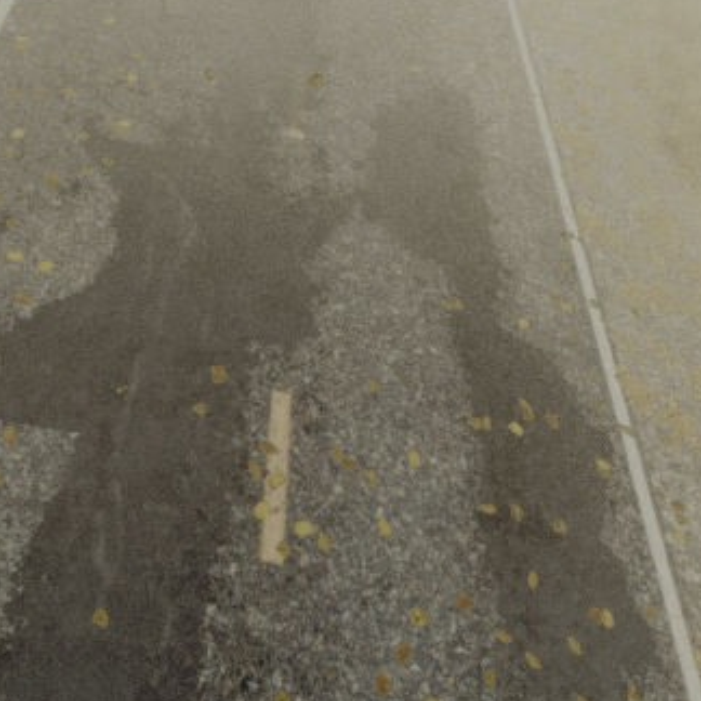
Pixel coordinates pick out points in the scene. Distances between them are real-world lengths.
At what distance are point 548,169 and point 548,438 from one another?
4298 mm

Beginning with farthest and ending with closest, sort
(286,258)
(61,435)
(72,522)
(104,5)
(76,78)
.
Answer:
(104,5) > (76,78) > (286,258) > (61,435) > (72,522)

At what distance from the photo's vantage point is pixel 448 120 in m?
9.47

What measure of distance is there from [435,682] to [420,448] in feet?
6.24

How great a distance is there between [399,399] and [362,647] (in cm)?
225

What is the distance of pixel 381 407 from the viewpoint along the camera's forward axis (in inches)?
249

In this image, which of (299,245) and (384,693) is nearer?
(384,693)

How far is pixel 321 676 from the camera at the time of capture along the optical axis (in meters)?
4.80

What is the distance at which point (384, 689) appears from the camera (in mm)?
4923

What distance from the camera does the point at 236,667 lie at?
15.1ft

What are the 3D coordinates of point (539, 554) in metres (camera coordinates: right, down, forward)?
(1.53, 1.73, 6.16)

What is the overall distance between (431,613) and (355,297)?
3027mm

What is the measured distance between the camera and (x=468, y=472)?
6.33 metres

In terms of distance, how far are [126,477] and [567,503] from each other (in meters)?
3.95

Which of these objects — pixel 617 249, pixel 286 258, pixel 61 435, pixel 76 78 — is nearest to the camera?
pixel 61 435

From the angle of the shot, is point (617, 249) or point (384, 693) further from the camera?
point (617, 249)

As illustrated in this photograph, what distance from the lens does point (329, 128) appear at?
8.38 metres

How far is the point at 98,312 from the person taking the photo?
5.75m

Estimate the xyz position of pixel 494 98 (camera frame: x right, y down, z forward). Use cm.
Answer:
(191, -350, 1025)

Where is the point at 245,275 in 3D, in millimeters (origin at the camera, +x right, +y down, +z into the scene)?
(-1039, -712, 6594)

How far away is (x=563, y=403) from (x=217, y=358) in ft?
11.6

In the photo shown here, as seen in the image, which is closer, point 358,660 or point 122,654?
point 122,654

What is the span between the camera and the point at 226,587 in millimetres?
4866
